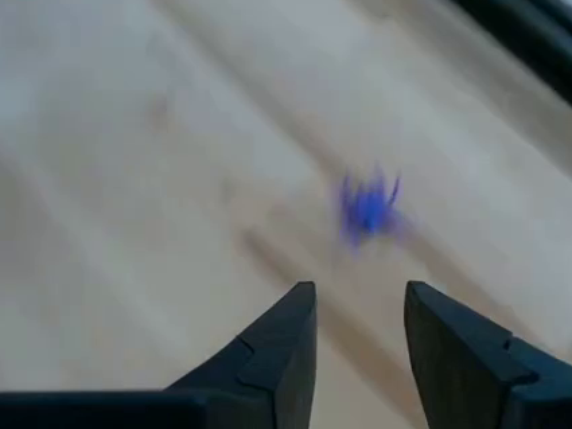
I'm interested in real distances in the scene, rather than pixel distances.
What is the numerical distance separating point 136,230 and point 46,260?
3.5 centimetres

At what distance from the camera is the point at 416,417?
0.15 m

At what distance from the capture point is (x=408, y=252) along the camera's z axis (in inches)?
6.54

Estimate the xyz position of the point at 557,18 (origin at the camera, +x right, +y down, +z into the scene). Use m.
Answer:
(0.115, -0.083, 0.177)

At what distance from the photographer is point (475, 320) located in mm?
79

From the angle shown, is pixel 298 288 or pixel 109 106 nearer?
pixel 298 288

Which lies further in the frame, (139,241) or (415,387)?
(139,241)

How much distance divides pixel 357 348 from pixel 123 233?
0.10 m

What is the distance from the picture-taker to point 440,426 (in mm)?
80

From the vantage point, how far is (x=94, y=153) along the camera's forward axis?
184 millimetres

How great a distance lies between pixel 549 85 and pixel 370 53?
0.256 ft

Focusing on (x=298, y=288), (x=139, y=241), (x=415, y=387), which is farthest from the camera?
(x=139, y=241)

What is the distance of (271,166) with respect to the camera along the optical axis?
0.585 feet

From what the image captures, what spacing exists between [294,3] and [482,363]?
17.9 cm

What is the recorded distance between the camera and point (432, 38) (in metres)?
0.19

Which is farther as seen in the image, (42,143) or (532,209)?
(42,143)

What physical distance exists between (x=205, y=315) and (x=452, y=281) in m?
0.09

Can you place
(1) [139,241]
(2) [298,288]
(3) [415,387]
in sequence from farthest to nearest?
(1) [139,241]
(3) [415,387]
(2) [298,288]

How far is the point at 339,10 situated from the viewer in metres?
0.19

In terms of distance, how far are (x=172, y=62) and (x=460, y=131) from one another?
0.12 m

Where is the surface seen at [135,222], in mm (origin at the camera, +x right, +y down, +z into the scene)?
(-58, 3, 176)

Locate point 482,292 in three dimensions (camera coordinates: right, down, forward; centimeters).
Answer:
(7.5, 3.0, 16.1)

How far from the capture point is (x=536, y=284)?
6.29 inches
